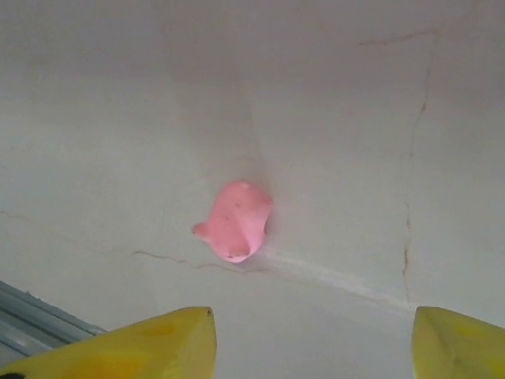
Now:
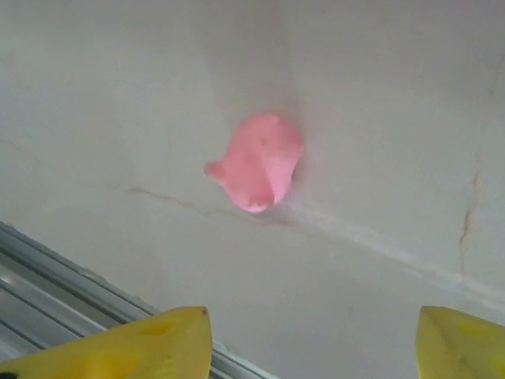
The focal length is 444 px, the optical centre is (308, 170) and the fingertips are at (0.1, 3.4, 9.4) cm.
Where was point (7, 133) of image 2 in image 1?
[25, 211]
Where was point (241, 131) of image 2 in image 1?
[220, 197]
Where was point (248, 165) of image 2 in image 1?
[226, 224]
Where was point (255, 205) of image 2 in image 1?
[235, 256]
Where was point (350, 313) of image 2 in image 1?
[324, 343]
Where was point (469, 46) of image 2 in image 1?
[389, 121]
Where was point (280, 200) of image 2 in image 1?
[256, 251]
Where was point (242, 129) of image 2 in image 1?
[220, 196]
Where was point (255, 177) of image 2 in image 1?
[233, 233]
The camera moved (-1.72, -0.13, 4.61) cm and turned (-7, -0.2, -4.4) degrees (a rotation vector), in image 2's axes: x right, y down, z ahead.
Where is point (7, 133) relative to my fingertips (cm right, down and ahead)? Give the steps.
Match in image 1: (25, 211)
Lens distortion: small
Without the rotation = (25, 211) rotated by (7, 0.2, 4.4) degrees = (27, 135)
Disparity in x = 27 - 7 = 20 px
Pixels from centre = 27 - 308 = -281 px
Depth = (focal length * move right - pixels from centre * move ahead) / disparity = (444 * (-1.72) - (-281) * 4.61) / 20 = (-763.68 - (-1295.41)) / 20 = 531.73 / 20 = 26.6 cm
Right of the camera: about -18.3 cm
Down from the camera: about -2.3 cm
From the fingertips = (right, down, depth) - fingertips = (-18.3, -2.3, 26.6) - (0.1, 3.4, 9.4) = (-18.4, -5.7, 17.2) cm
Between the fingers? no
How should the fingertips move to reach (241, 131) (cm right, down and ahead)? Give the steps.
Match in image 1: (220, 197)
Lens distortion: small
Without the rotation = (220, 197) rotated by (7, 0.2, 4.4) degrees = (222, 136)
Disparity in x = 222 - 241 = -19 px
Pixels from centre = 222 - 308 = -86 px
Depth = (focal length * move right - pixels from centre * move ahead) / disparity = (444 * (-1.72) - (-86) * 4.61) / (-19) = (-763.68 - (-396.46)) / (-19) = -367.22 / (-19) = 19.3 cm
Right of the camera = (x - centre x) * depth / focal length = (241 - 308) * 19.3 / 444 = -2.9 cm
Down from the camera = (y - centre y) * depth / focal length = (131 - 170) * 19.3 / 444 = -1.7 cm
From the fingertips = (right, down, depth) - fingertips = (-2.9, -1.7, 19.3) - (0.1, 3.4, 9.4) = (-3.0, -5.1, 9.9) cm
Between the fingers? no
